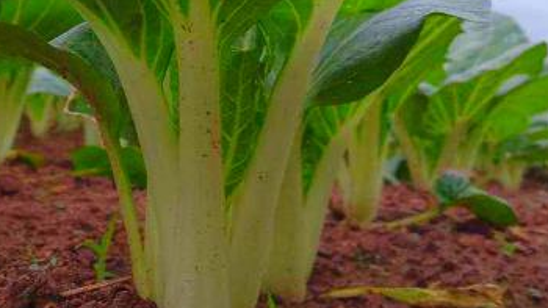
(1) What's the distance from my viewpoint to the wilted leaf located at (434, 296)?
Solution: Its depth is about 0.535 m.
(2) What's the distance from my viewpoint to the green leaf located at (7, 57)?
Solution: Its depth is about 0.489 m.
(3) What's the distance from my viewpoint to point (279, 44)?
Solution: Its depth is about 0.503 m.
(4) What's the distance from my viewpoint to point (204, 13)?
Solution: Its depth is about 0.440 m.
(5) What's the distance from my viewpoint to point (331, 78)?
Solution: Its depth is about 0.489 m.
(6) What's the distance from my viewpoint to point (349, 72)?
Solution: Its depth is about 0.484 m.
